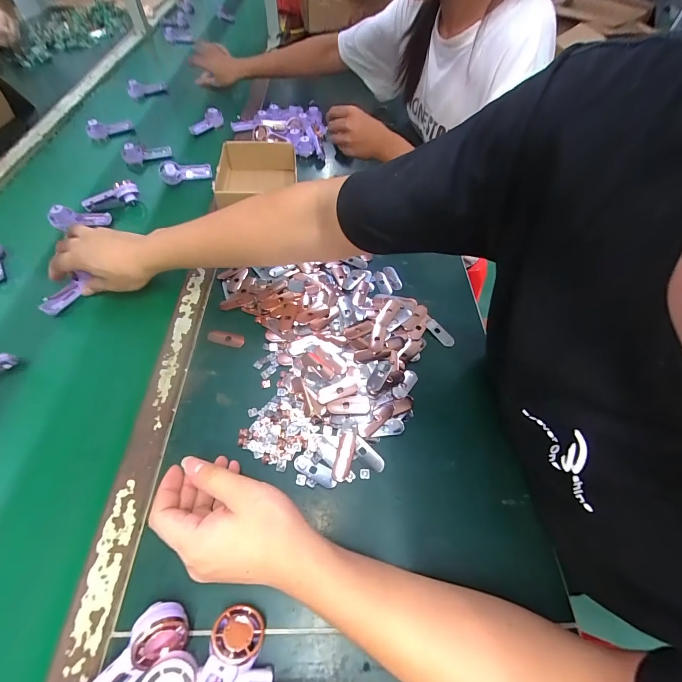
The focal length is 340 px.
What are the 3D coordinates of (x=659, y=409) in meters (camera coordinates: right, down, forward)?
(0.168, 0.036, 0.179)

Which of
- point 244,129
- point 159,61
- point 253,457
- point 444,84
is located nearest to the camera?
point 253,457

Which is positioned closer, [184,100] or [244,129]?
[244,129]

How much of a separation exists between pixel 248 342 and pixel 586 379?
1.211ft

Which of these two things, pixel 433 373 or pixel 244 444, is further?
pixel 433 373

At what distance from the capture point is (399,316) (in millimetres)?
484

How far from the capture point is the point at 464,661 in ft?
0.761

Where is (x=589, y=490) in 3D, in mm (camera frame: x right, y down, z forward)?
(175, 105, 238)

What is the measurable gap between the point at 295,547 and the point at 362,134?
0.639 metres

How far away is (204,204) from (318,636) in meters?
0.710

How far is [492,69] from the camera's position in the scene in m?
0.545

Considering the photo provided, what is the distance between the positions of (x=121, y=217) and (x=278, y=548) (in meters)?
0.604

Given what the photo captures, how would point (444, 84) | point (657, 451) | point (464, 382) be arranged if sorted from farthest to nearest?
1. point (444, 84)
2. point (464, 382)
3. point (657, 451)

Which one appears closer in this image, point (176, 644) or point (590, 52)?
point (590, 52)

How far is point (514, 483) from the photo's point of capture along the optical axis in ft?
1.201

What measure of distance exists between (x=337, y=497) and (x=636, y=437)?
0.850 feet

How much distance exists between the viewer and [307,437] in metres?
0.384

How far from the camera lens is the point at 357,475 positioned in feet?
1.196

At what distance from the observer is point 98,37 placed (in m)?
0.952

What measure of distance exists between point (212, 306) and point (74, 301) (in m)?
0.198

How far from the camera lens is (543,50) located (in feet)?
1.650

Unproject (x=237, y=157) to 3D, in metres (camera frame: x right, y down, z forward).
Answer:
(-0.194, -0.345, 0.636)

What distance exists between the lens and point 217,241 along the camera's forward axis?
1.316 ft
